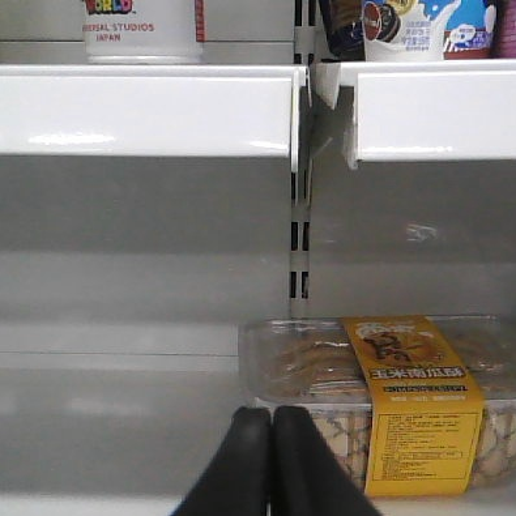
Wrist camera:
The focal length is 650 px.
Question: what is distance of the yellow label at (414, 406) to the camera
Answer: Approximately 41.9 cm.

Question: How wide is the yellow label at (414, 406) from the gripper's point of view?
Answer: Approximately 7.3 cm.

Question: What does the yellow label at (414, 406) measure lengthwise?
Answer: Approximately 14.5 cm.

